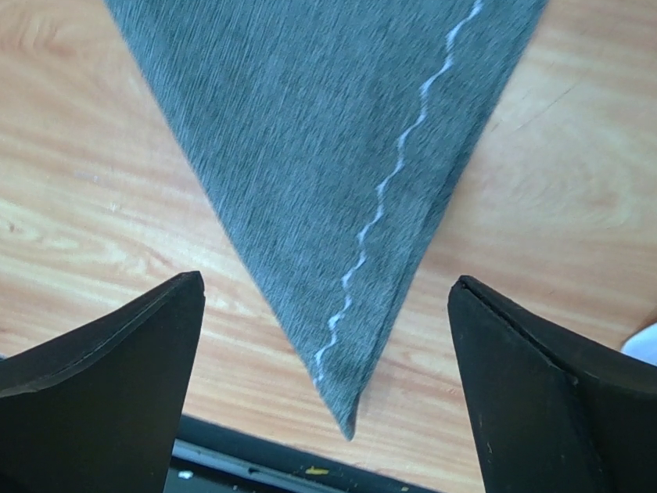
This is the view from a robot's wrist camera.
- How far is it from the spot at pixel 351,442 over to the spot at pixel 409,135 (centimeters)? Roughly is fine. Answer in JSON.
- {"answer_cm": 16}
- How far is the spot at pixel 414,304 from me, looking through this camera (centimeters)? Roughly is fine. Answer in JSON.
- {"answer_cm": 23}
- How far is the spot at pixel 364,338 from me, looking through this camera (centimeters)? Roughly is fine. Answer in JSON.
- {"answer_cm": 23}
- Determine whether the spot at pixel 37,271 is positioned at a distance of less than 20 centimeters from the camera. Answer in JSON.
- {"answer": false}
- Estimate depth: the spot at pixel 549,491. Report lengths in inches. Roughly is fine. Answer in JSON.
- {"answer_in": 3}
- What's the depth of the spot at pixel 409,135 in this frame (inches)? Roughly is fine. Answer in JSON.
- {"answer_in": 8}
